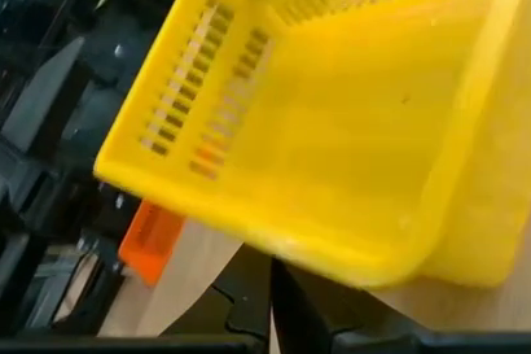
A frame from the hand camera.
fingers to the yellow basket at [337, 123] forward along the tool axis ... 6.9 cm
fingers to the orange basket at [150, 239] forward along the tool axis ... 35.0 cm
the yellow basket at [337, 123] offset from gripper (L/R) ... right: 3.2 cm
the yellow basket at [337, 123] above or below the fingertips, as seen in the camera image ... above
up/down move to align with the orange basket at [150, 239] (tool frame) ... down: 19.0 cm
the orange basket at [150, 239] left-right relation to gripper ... left
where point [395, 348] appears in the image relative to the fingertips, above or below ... below
